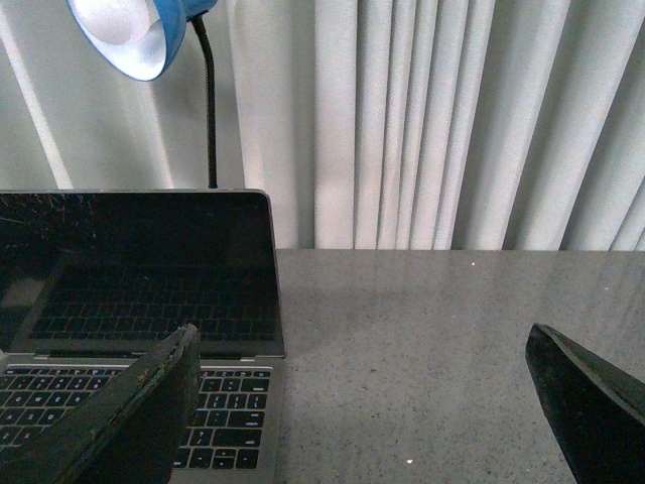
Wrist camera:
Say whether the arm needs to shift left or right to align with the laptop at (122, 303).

Left, as far as I can tell.

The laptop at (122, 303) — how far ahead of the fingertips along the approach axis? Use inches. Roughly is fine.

It's 9 inches.

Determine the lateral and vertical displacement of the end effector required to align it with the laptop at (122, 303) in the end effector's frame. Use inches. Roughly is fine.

Go 8 inches left and 7 inches down.

